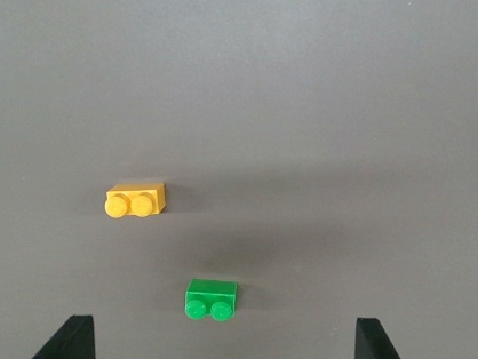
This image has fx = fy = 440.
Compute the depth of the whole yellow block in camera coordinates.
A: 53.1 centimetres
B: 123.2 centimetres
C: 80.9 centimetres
A
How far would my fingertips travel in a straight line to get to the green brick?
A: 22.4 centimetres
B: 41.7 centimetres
B
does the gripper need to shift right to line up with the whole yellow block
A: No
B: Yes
A
